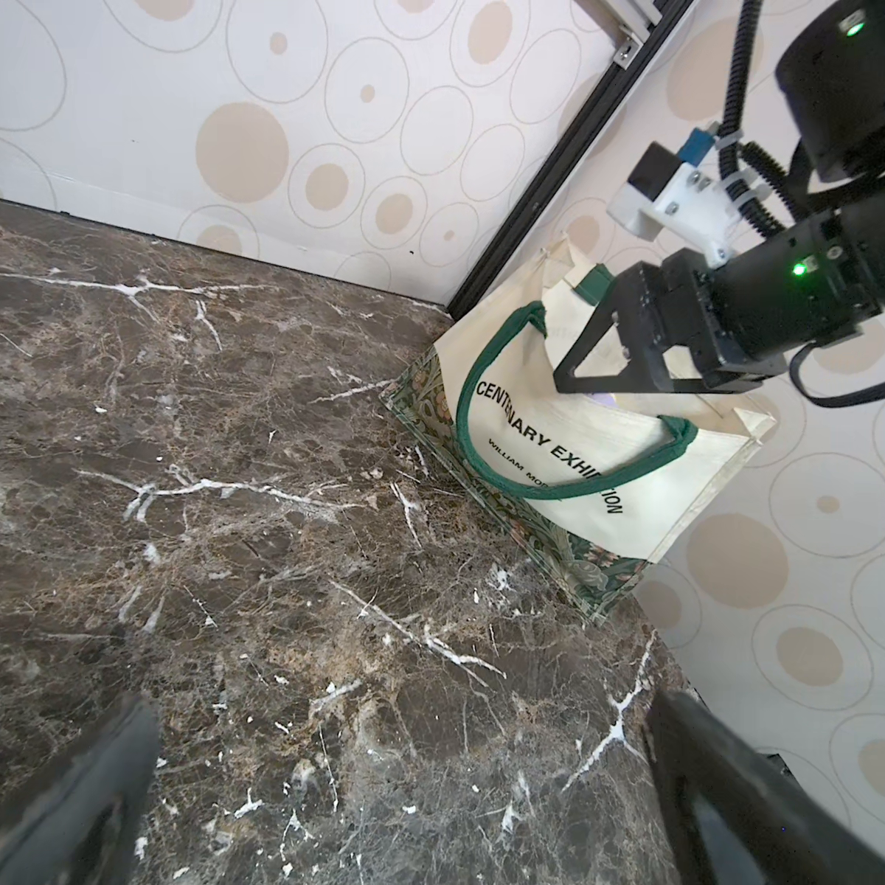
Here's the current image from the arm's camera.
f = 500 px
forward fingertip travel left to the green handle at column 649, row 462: 11.2 inches
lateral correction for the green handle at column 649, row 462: 7.9 inches to the right
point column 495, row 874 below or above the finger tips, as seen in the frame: below
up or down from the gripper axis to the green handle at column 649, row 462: down
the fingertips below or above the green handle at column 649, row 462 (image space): below
